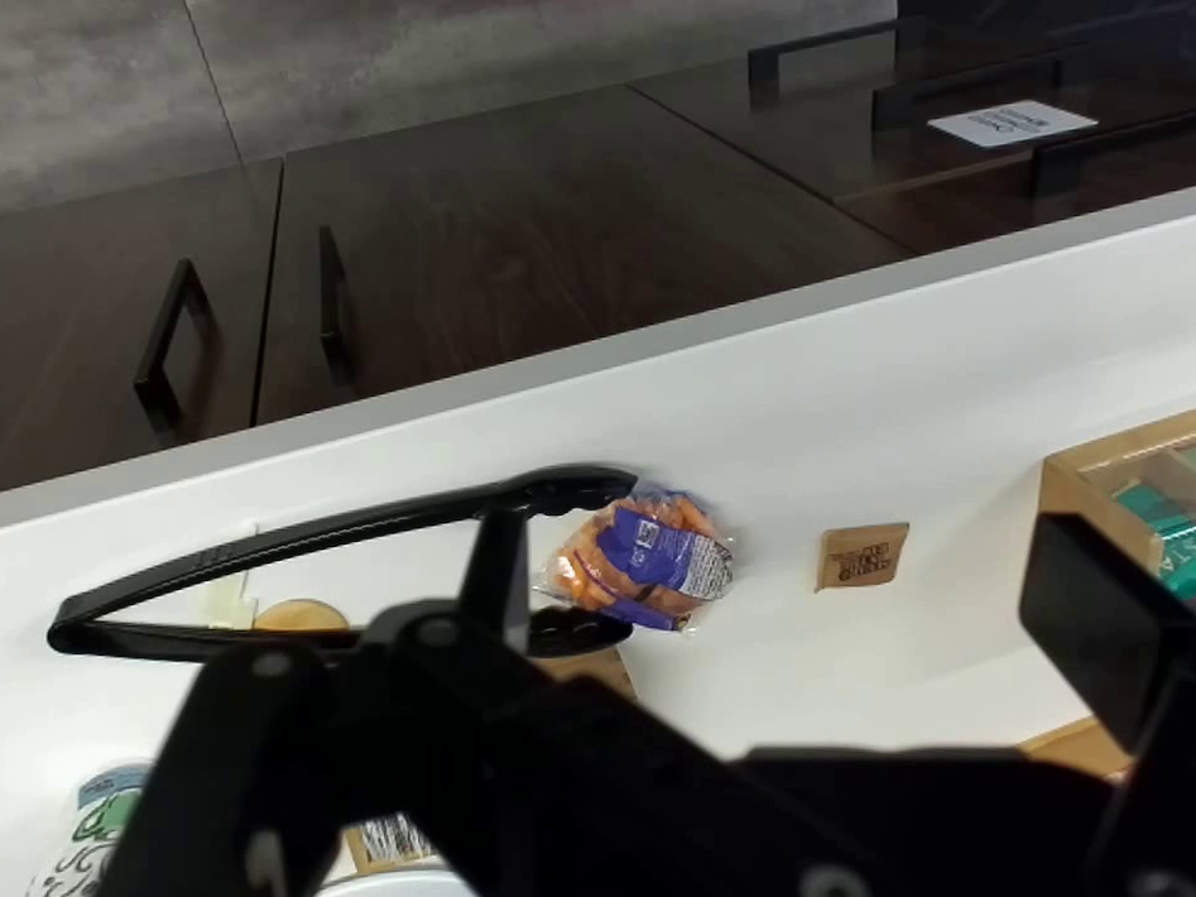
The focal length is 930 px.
Determine the vector, in inches, from the camera's origin to the small brown packet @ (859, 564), with components along x right, y down, z forward.
Answer: (6.6, 2.7, 23.6)
